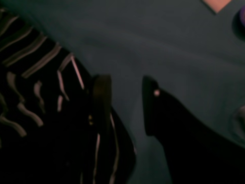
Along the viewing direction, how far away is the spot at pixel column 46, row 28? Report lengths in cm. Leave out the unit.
21.7
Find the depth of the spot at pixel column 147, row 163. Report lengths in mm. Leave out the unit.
194
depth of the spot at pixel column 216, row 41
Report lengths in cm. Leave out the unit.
22.2
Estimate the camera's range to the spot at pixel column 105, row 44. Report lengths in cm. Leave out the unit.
21.5
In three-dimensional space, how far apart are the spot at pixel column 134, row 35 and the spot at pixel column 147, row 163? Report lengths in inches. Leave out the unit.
7.5
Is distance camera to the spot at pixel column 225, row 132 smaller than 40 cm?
Yes.
